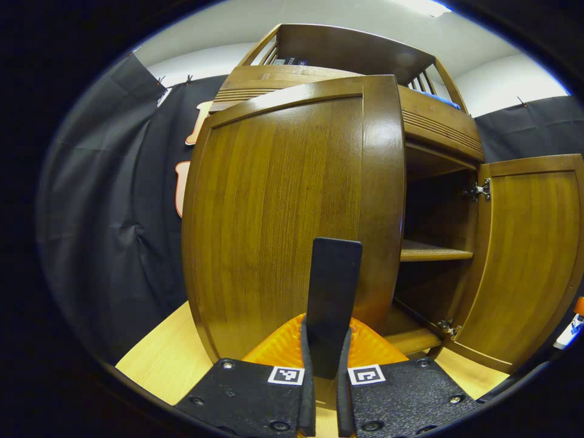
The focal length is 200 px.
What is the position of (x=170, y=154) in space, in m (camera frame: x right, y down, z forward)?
(-0.686, -0.398, 0.870)

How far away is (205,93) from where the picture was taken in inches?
33.37

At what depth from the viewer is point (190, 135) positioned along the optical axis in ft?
2.843

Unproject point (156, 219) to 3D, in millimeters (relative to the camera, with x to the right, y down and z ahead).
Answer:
(-750, -3, 883)

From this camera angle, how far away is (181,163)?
2.882ft

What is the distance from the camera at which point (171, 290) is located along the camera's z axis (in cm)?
91.9

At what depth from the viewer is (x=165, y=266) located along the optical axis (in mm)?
908

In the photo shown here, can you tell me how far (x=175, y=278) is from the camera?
916mm

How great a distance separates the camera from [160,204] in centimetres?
88.3

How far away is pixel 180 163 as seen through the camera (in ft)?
2.880

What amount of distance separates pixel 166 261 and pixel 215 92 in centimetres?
111.5

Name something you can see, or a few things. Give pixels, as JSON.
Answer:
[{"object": "wooden shoe cabinet", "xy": [423, 128]}]
